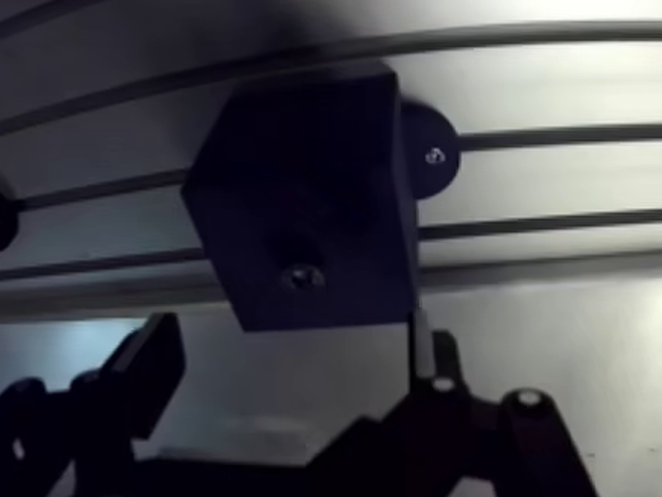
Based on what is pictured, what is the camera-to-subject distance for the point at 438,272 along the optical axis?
30.0 centimetres

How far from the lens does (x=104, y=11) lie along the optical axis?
22.4cm

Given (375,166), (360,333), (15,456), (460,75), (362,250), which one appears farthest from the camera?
(360,333)

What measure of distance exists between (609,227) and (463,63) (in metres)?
0.117

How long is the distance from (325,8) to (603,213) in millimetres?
166

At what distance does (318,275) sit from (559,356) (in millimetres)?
188

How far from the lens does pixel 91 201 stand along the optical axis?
0.975ft

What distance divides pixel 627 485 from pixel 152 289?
0.410 metres

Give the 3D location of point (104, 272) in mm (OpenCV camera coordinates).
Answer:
(-138, 14, 335)

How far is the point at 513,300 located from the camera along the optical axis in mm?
296

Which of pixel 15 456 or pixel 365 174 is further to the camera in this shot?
pixel 365 174

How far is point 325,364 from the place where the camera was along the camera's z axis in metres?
0.354

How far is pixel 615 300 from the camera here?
0.943 ft

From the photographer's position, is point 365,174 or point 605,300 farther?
point 605,300

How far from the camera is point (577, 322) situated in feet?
0.990

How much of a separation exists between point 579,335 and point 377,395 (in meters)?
0.137

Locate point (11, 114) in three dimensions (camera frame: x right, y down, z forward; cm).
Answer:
(-16.7, -6.9, 26.4)

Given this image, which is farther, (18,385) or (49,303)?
(49,303)

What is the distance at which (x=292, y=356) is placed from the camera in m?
0.354

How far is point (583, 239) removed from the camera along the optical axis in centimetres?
27.5

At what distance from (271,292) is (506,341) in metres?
0.159

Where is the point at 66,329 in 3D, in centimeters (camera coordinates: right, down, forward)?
(-17.9, 5.2, 35.9)

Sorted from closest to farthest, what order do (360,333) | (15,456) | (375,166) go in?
(15,456) → (375,166) → (360,333)
